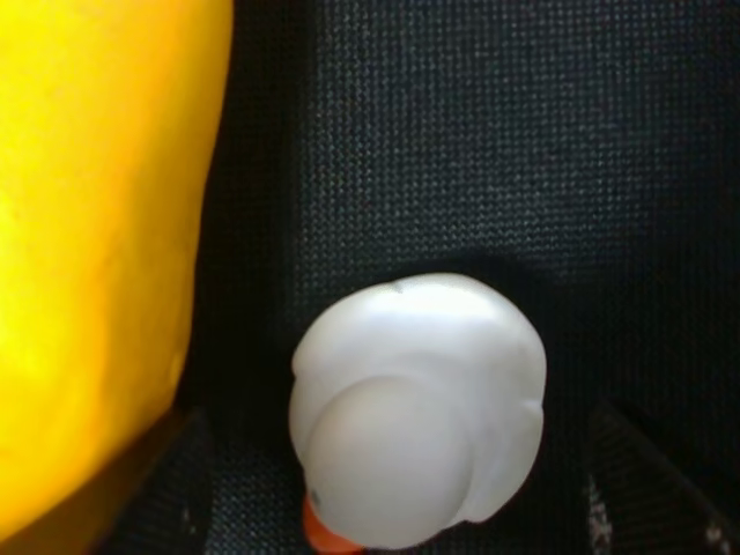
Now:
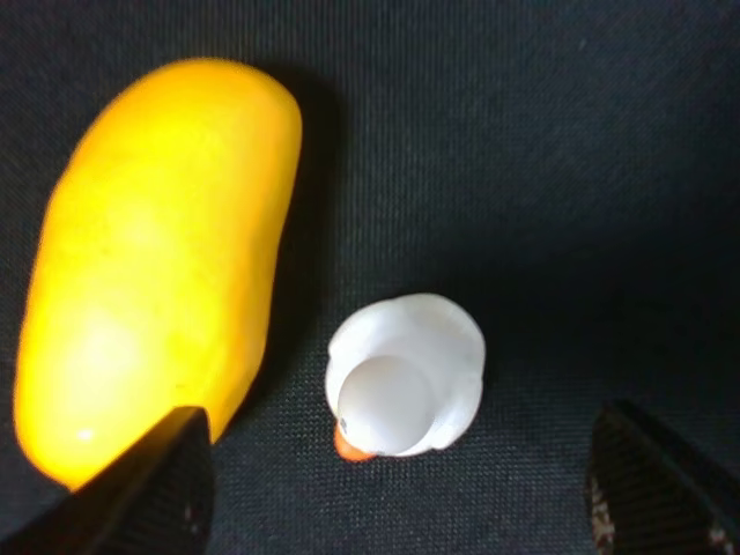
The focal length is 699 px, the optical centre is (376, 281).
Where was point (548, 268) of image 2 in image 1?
[634, 228]
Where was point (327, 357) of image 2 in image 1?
[291, 377]
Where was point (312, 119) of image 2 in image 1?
[260, 7]
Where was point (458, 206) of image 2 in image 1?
[491, 136]
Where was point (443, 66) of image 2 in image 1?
out of view
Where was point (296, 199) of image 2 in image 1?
[239, 134]
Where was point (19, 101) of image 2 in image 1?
out of view
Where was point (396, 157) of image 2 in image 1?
[392, 63]
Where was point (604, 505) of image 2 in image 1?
on the gripper
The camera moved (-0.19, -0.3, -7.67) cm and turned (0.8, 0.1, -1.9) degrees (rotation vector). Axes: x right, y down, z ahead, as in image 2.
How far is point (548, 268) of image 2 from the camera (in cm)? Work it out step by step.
Same point in image 1: (634, 228)
Lens distortion: small
Without the rotation = (634, 228) rotated by (-0.8, -0.1, 1.9) degrees = (634, 246)
Disparity in x = 634 - 548 = 86 px
Pixels from centre = 634 - 376 = 258 px
Depth = (focal length · move right - pixels from centre · move ahead) / disparity = (699 · (-0.19) - 258 · (-7.67)) / 86 = (-132.81 - (-1978.86)) / 86 = 1846.05 / 86 = 21.5 cm
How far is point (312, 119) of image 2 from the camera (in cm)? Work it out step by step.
Same point in image 1: (260, 7)
Lens distortion: small
Without the rotation = (260, 7) rotated by (-0.8, -0.1, 1.9) degrees = (268, 14)
Disparity in y = 14 - 119 = -105 px
Pixels from centre = 14 - 281 = -267 px
Depth = (focal length · move down - pixels from centre · move ahead) / disparity = (699 · (-0.3) - (-267) · (-7.67)) / (-105) = (-209.7 - 2047.89) / (-105) = -2257.59 / (-105) = 21.5 cm
